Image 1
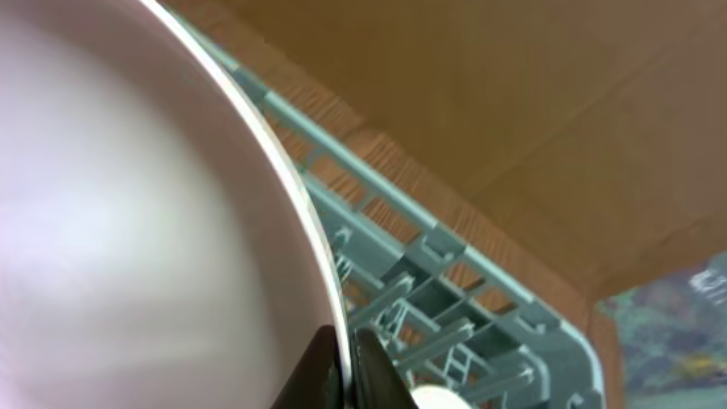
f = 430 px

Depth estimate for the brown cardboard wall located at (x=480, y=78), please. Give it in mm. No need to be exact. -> 448 millimeters
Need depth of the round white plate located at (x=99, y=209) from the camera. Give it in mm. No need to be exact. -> 98 millimeters
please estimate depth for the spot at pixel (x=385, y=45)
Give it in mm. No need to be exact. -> 468 millimeters
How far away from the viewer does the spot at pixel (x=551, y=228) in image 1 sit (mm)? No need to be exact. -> 512 millimeters
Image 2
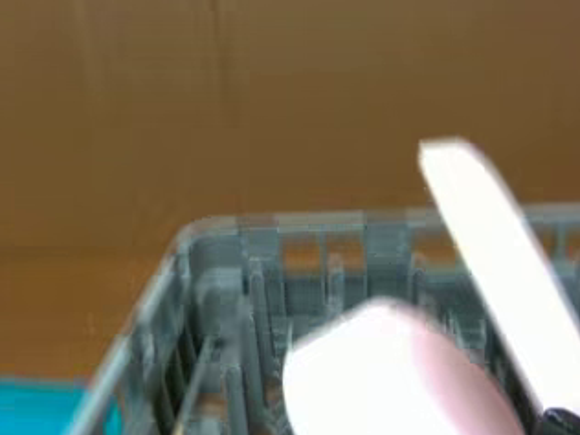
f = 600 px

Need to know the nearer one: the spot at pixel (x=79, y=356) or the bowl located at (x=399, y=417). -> The bowl located at (x=399, y=417)
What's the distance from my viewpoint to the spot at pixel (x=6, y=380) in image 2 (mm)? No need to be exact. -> 455 millimeters
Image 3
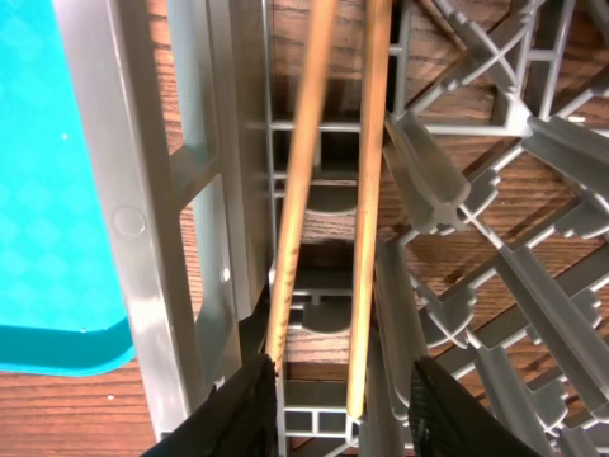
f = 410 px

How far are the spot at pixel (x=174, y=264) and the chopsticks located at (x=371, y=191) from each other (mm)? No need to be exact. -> 78 millimeters
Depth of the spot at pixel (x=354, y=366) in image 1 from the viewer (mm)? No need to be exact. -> 79 millimeters
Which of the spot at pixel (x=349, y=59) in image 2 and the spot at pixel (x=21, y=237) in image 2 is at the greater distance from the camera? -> The spot at pixel (x=21, y=237) in image 2
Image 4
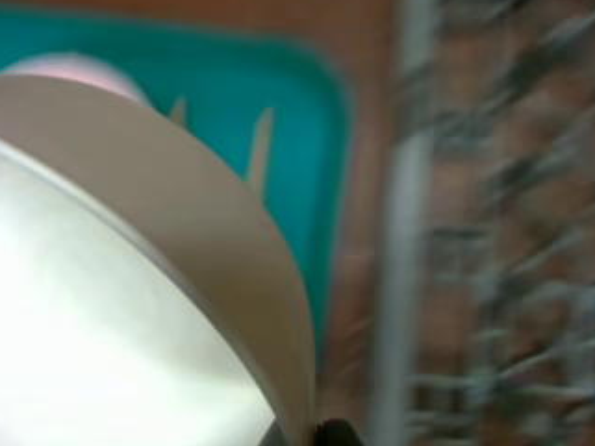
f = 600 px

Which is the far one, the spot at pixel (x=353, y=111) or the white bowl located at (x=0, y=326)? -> The spot at pixel (x=353, y=111)
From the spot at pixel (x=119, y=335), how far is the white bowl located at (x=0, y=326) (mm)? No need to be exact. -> 28 millimeters
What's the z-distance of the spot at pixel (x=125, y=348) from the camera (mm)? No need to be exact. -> 137 millimeters
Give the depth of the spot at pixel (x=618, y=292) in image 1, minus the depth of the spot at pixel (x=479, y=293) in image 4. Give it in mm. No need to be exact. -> 212 millimeters
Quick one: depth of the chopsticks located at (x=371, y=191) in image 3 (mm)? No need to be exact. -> 141 millimeters
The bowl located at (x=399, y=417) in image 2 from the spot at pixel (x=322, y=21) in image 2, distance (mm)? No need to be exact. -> 420 millimeters
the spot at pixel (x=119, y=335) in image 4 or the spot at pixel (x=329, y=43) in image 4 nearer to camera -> The spot at pixel (x=119, y=335) in image 4
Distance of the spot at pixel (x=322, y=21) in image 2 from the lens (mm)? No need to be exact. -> 560 millimeters
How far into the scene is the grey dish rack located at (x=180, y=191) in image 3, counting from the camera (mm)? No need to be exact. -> 85 millimeters
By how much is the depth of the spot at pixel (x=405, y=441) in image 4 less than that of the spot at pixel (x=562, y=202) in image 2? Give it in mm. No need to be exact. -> 279 millimeters
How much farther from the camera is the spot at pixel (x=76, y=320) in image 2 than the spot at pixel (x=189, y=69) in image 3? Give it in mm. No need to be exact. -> 440 millimeters
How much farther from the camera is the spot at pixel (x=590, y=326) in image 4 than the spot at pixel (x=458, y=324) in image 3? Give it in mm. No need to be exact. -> 148 millimeters
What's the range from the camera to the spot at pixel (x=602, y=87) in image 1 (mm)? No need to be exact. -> 409 millimeters
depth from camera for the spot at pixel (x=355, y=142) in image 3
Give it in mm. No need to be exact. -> 158 millimeters
